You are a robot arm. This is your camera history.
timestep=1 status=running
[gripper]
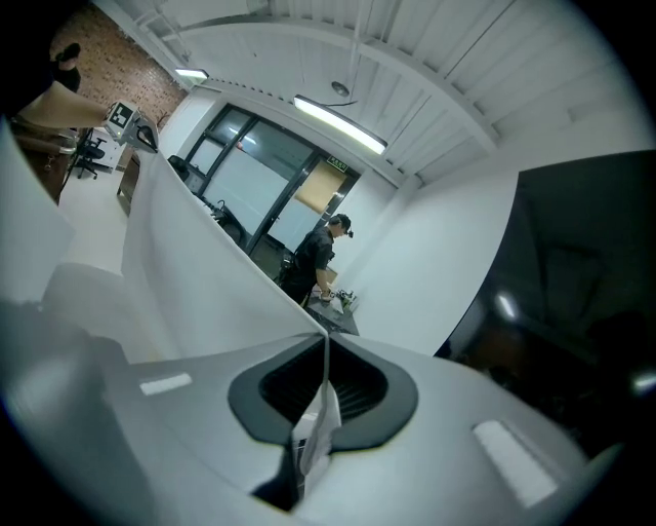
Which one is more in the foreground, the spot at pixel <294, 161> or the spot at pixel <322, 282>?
the spot at pixel <322, 282>
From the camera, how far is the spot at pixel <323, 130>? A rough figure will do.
approximately 7ft
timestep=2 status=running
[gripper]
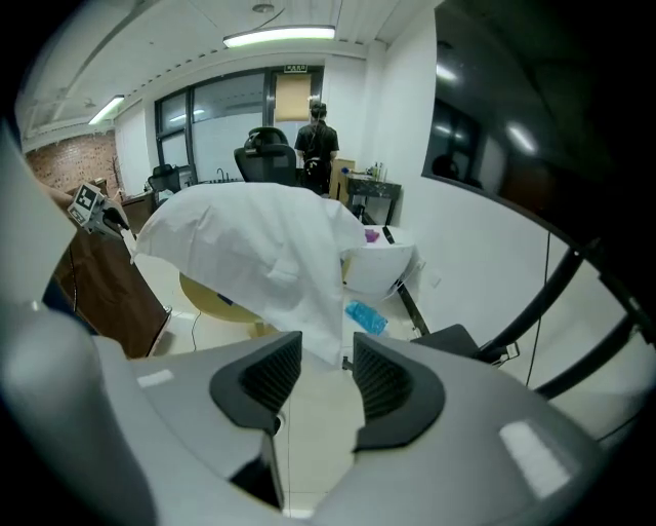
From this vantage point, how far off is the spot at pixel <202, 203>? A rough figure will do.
approximately 1ft
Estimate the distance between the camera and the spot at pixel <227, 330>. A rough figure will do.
approximately 3ft
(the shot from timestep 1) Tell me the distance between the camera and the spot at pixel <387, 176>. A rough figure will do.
approximately 7ft
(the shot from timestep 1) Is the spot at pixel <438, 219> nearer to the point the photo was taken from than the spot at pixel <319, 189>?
yep
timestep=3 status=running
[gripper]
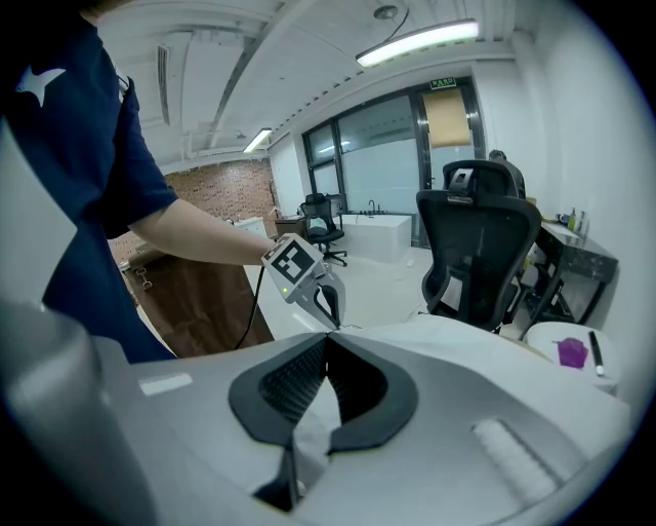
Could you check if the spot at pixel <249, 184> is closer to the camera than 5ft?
nope
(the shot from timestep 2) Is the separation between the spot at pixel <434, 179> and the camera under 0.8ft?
nope
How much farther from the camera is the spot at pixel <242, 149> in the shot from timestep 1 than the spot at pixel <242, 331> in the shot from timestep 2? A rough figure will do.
5ft
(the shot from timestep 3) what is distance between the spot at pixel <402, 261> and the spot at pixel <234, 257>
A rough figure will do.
approximately 7ft
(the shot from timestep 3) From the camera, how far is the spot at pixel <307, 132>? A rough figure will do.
approximately 10ft
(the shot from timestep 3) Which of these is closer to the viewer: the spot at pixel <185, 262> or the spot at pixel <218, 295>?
the spot at pixel <185, 262>
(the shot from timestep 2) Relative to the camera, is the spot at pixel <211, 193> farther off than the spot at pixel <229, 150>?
nope
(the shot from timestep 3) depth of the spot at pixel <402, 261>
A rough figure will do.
approximately 7ft
